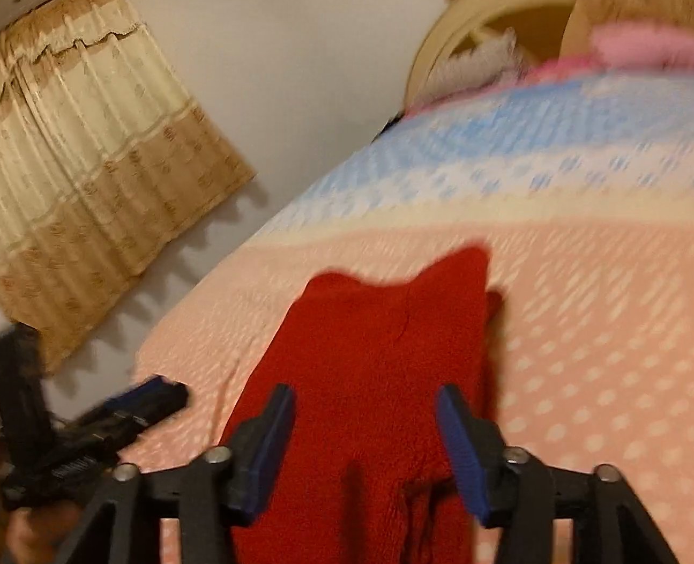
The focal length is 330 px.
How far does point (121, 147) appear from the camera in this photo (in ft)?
3.668

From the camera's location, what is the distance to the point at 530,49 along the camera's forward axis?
40.15 inches

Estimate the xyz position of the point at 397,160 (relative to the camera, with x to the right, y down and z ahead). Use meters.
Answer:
(0.104, -0.260, 0.668)

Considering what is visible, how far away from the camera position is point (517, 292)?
22.4 centimetres

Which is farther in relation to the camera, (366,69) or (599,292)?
(366,69)

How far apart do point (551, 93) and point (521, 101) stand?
93mm

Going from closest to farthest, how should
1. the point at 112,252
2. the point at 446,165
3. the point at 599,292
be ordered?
the point at 599,292
the point at 446,165
the point at 112,252

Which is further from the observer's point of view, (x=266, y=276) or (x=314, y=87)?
(x=314, y=87)

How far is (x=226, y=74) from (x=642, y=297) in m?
1.841

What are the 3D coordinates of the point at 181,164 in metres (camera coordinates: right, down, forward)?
(-0.741, -0.536, 1.293)

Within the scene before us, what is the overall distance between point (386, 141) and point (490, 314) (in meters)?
0.804

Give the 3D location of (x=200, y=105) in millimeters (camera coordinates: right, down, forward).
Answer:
(-694, -835, 1291)

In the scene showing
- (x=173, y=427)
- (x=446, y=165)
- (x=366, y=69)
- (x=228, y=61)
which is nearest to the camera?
(x=173, y=427)

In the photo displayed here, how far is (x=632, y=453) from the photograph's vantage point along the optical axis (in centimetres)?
9.7

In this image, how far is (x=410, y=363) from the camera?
196 mm

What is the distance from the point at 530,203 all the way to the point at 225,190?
1411mm

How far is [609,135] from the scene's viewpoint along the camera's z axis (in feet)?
1.115

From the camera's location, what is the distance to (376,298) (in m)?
0.270

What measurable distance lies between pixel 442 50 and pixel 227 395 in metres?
1.615

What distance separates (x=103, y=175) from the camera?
109.0cm

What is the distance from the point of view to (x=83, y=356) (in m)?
1.089

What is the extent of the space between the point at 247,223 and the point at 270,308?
4.245 ft

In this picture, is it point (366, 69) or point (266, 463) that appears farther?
point (366, 69)
